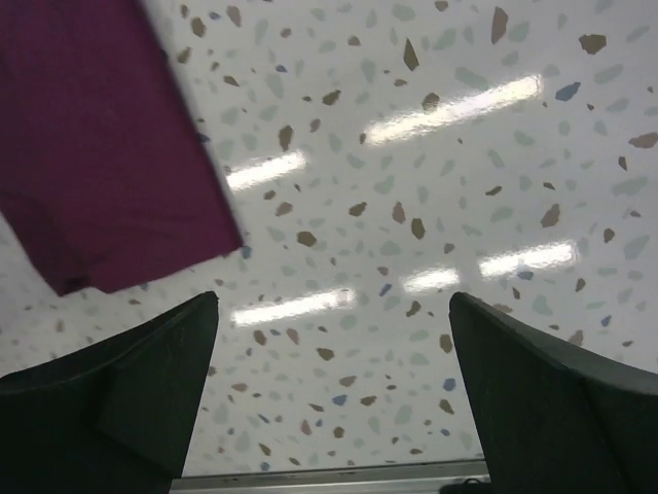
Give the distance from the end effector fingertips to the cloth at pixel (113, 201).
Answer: 38.1 centimetres
